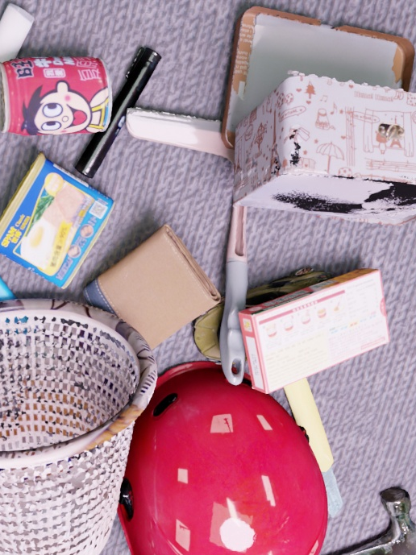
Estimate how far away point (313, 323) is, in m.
0.69
